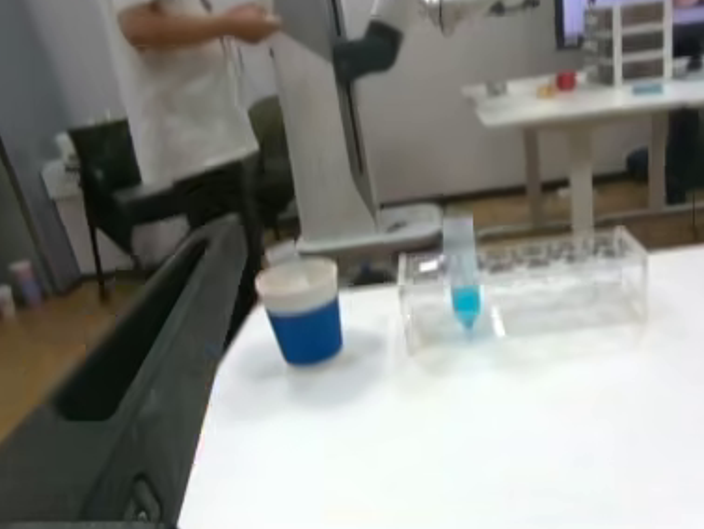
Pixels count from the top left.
Operator: In a left-right flipped copy of this picture, which side would the blue-and-white paper cup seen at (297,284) be on relative to the emptied test tube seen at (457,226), left or right?
Robot: Right
Operator: Tallying items from right to left across the image, does the blue-and-white paper cup get tallied before the emptied test tube?
Robot: No
